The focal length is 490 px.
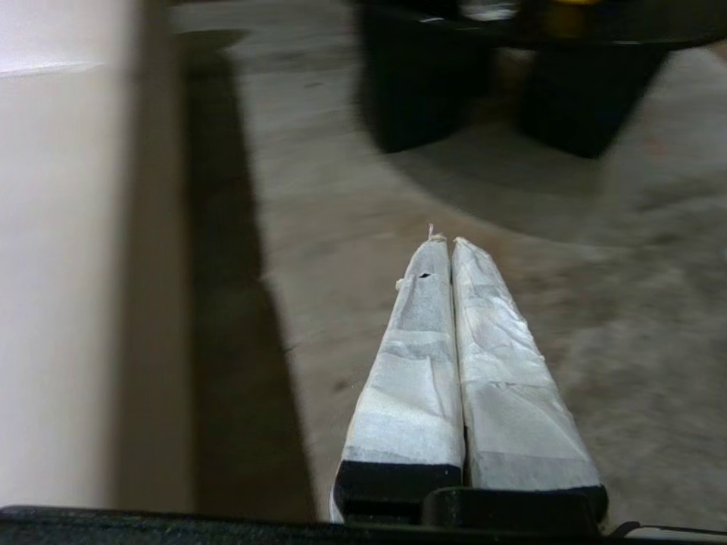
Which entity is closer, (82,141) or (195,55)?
(82,141)

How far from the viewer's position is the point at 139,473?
352 mm

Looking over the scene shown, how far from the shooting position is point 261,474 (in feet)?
2.348

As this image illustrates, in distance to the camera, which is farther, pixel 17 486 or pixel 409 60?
pixel 409 60

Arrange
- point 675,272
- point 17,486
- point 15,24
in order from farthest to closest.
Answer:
1. point 675,272
2. point 15,24
3. point 17,486

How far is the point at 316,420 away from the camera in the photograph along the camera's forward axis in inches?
30.04

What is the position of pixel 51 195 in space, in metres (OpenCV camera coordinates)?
(-0.268, -0.066, 0.446)

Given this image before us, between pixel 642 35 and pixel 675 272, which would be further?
pixel 675 272

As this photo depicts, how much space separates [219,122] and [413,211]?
1.833ft

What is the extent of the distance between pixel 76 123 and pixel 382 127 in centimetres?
69.7

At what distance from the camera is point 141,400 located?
0.390m

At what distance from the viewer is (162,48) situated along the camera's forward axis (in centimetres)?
89.6

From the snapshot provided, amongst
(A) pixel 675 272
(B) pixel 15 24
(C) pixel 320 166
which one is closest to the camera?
(B) pixel 15 24

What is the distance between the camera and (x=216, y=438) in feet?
2.459

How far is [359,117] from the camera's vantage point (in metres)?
1.269

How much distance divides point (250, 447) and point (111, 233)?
0.432 meters

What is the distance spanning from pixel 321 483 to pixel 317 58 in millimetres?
1198

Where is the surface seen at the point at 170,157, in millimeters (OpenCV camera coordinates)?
(-296, -176, 782)

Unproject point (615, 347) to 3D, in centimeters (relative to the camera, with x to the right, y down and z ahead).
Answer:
(44.4, 13.2, 83.0)

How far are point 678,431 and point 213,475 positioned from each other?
0.713 m

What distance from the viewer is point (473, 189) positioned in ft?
3.581

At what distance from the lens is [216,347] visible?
84.8 cm

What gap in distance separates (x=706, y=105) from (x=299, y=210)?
3.903 feet
